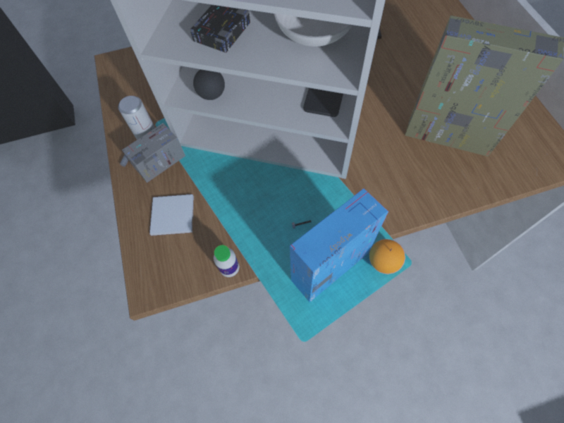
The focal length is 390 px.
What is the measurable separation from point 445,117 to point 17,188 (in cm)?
185.3

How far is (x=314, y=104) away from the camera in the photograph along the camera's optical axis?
0.824 metres

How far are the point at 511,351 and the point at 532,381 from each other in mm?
111

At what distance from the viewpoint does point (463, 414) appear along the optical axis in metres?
1.339

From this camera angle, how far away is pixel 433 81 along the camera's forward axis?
803mm

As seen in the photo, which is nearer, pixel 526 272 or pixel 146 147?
pixel 146 147

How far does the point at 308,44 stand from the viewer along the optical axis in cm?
68.6

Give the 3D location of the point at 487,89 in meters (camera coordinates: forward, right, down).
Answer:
(0.775, 0.410, -0.244)

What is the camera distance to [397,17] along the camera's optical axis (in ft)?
3.824

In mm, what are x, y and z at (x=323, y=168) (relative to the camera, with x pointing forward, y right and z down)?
(925, 98, -103)

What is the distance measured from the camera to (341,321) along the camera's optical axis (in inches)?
58.64

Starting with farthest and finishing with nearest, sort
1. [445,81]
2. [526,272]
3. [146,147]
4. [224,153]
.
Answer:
[526,272] → [224,153] → [146,147] → [445,81]

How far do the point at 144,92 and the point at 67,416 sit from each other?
1.162 m

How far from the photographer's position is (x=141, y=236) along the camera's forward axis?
87.4cm

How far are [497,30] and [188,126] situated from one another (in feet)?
2.303

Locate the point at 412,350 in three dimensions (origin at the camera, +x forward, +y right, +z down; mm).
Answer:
(1435, 480, 514)

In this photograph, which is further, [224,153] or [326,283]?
[224,153]

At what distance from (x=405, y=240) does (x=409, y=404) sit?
24.43 inches

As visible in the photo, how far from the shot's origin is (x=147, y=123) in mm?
918

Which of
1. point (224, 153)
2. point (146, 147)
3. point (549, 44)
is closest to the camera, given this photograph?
point (549, 44)

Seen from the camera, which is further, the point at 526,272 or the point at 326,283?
the point at 526,272

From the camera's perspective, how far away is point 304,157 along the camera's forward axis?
940 mm

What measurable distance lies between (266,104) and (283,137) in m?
0.142
